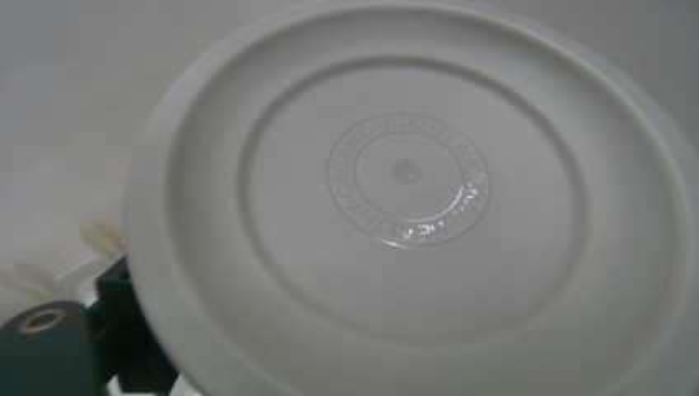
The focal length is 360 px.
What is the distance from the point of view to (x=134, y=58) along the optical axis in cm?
9.8

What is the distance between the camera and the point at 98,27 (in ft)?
0.289

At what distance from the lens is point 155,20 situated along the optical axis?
0.312 ft

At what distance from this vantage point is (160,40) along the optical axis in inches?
3.90

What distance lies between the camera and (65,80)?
0.298ft

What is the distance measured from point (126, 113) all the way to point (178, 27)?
0.098 feet

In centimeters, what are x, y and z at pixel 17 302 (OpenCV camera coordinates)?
(-11.4, 3.6, 12.2)

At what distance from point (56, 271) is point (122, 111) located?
65 mm

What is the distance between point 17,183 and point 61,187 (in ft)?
0.033

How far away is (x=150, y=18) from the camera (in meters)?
0.094

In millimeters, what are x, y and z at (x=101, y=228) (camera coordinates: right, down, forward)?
(-87, 11, 125)

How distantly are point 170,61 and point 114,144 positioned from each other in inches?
1.58

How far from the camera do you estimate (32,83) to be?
0.087m

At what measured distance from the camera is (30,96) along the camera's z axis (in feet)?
0.291
